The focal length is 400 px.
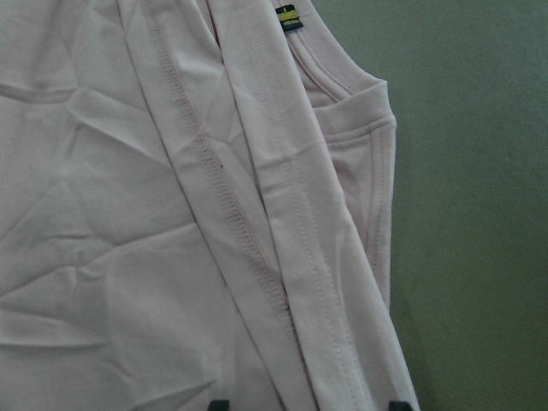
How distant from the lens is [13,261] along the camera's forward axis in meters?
0.174

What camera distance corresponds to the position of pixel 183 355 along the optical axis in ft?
0.529

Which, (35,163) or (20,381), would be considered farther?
(35,163)

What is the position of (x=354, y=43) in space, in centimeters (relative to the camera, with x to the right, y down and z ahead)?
(4.3, -8.6, 21.2)

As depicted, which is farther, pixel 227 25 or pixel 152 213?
pixel 227 25

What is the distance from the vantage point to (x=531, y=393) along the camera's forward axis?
15.6cm

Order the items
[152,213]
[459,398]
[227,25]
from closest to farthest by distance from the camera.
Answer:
[459,398], [152,213], [227,25]

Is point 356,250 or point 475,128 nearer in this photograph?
point 356,250

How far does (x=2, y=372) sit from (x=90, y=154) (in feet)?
0.327

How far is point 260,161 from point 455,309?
0.349 feet

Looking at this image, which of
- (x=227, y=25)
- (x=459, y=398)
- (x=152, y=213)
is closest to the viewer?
(x=459, y=398)

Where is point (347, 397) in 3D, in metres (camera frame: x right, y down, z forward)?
(0.028, 0.076, 0.155)

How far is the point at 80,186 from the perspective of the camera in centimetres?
18.6

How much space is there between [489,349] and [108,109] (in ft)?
0.674

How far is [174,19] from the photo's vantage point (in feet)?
0.689

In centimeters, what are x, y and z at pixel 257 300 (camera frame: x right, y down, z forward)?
(-0.8, 4.1, 16.9)

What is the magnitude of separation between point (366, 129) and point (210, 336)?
119mm

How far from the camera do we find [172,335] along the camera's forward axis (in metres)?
0.164

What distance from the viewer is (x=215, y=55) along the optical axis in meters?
0.206

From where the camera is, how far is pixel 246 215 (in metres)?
0.180

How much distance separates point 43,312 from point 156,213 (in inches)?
2.43

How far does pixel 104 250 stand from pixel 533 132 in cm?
21.0

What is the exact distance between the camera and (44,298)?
0.168 meters
